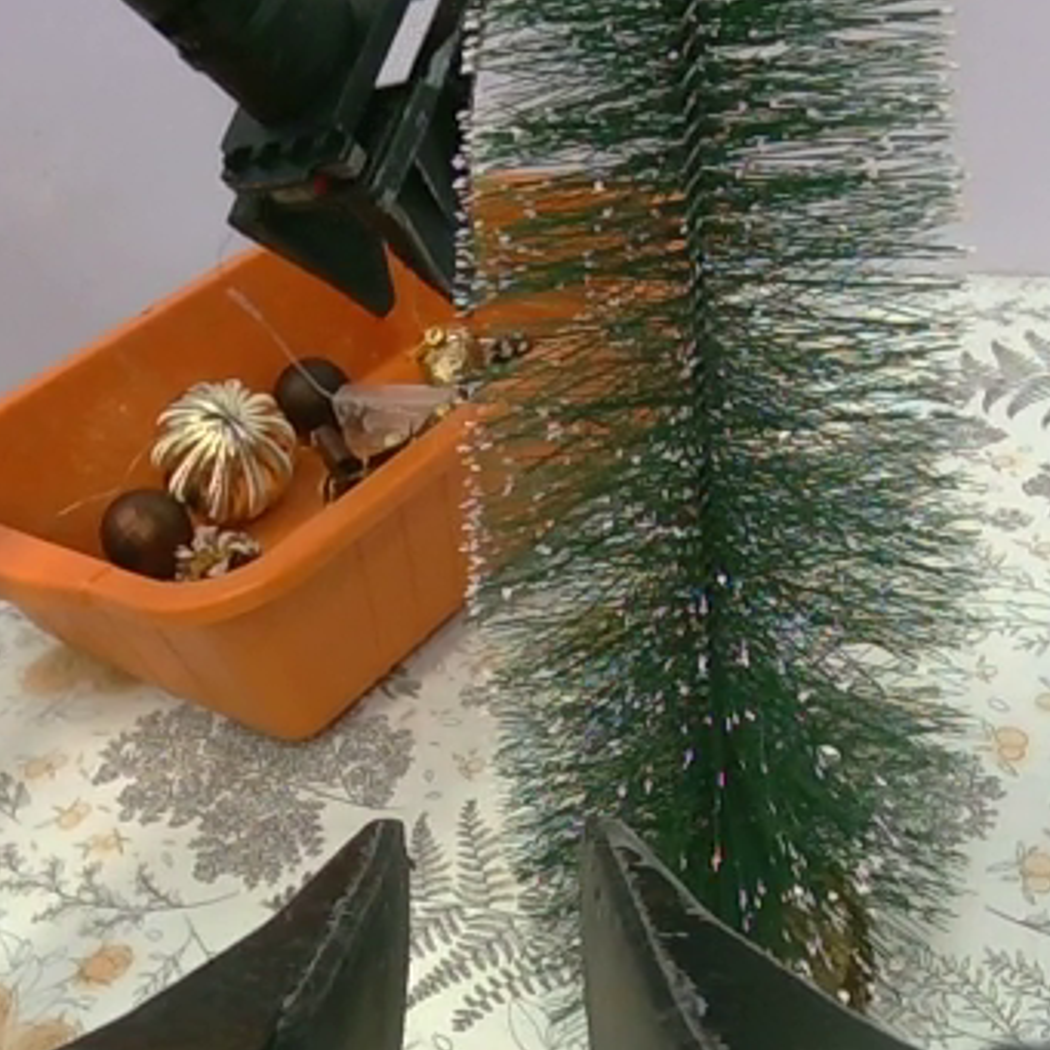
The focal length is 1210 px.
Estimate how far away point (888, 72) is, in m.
0.235
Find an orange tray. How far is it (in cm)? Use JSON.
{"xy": [278, 642], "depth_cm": 46.1}
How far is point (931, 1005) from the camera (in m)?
0.364
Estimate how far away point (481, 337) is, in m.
0.270
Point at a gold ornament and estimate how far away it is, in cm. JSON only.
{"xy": [223, 454], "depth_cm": 62.3}
